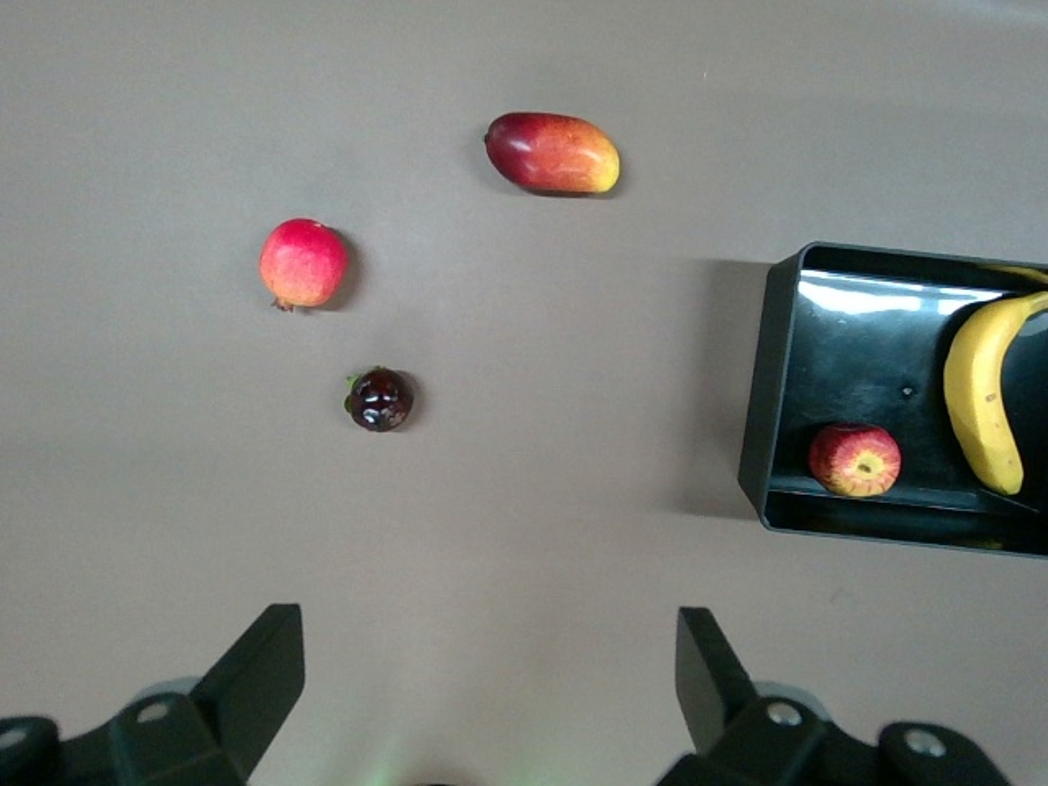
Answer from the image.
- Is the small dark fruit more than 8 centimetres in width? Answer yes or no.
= No
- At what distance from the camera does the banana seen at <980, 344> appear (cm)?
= 56.9
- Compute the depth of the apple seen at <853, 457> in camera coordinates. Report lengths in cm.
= 54.2
